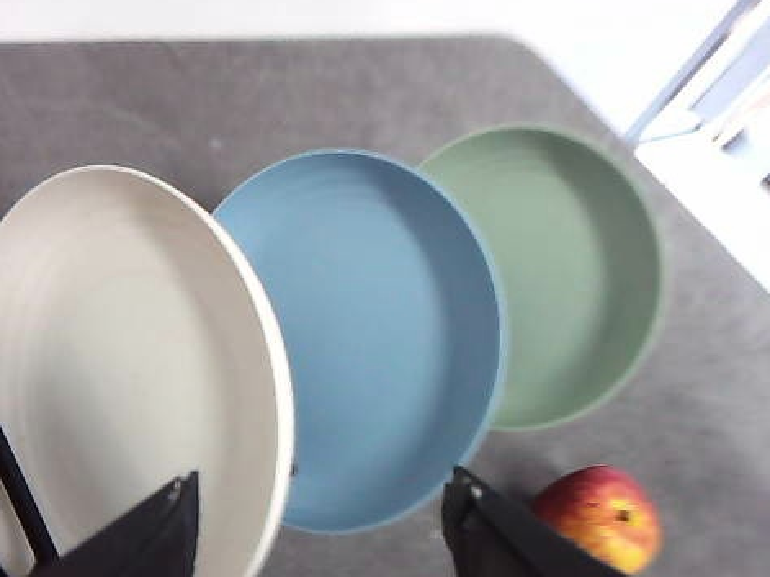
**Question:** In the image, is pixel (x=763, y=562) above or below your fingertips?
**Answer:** Pixel (x=763, y=562) appears below the fingertips in the image.

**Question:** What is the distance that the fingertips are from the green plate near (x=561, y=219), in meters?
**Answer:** I estimate 0.388 meters.

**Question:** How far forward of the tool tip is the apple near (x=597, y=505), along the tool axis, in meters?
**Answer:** Still 0.286 meters.

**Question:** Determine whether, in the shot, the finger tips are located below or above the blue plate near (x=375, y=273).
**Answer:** The finger tips appear below the blue plate near (x=375, y=273) in the shot.

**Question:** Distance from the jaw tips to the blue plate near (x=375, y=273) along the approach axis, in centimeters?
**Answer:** Close to 27.1 centimeters.

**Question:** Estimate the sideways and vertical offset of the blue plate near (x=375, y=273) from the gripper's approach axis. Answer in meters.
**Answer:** The alignment correction needed for the blue plate near (x=375, y=273) in the end effector's frame is 0.027 meters right and 0.032 meters down.

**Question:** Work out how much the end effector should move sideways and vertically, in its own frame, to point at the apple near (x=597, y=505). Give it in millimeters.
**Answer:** The sideways and vertical offset from the gripper's axis to the apple near (x=597, y=505) is 171 millimeters right and 186 millimeters down.

